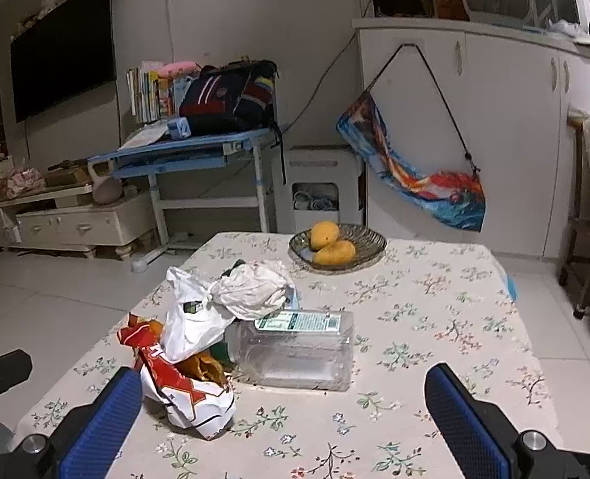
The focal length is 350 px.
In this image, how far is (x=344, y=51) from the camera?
135.2 centimetres

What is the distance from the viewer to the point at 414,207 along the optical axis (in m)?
1.31

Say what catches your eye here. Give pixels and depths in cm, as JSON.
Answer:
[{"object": "white plastic bag", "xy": [188, 324], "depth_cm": 29.5}, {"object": "red snack wrapper", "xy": [182, 386], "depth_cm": 23.3}]

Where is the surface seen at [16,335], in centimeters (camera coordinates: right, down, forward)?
(-118.1, 37.3, 107.7)

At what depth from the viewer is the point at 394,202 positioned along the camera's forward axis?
4.289 feet

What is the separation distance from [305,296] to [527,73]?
1227 mm

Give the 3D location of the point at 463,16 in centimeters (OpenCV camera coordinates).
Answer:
(76.6, -103.8, 121.0)

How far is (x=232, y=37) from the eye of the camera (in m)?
1.46

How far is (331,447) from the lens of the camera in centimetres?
22.7

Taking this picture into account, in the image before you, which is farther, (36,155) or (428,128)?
(36,155)

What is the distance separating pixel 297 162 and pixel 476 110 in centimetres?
72.7

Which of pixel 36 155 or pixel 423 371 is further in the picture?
pixel 36 155

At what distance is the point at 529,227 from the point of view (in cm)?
118.1

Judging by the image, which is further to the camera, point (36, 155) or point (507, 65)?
point (36, 155)

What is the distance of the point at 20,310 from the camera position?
1270 mm

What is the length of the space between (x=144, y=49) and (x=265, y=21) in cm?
71.1

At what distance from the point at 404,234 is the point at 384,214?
0.383 ft

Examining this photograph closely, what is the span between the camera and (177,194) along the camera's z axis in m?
1.75
